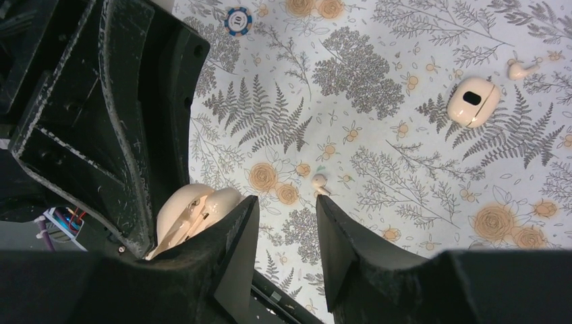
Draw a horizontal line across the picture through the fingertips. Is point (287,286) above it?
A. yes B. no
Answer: B
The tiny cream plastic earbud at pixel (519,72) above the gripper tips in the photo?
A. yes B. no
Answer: A
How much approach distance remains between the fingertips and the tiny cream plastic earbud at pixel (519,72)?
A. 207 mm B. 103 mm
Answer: A
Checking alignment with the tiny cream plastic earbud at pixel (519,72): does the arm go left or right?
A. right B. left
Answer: A
